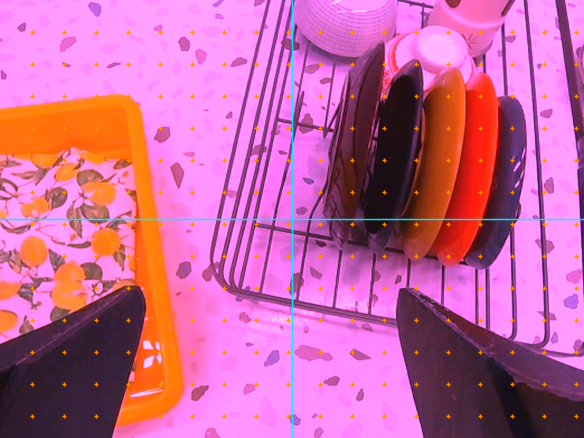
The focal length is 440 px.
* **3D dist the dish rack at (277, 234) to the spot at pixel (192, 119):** 0.143 m
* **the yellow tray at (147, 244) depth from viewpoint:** 0.309 m
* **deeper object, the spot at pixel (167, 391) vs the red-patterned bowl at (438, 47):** the red-patterned bowl at (438, 47)
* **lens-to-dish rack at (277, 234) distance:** 0.390 m
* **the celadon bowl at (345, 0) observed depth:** 0.415 m
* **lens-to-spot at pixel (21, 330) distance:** 0.304 m
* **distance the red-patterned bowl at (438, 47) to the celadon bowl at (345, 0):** 0.100 m
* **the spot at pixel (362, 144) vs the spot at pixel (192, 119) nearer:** the spot at pixel (362, 144)
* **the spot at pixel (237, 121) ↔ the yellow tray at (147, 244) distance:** 0.173 m
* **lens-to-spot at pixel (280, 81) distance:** 0.454 m
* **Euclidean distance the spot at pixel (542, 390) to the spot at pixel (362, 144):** 0.217 m
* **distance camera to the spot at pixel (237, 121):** 0.430 m
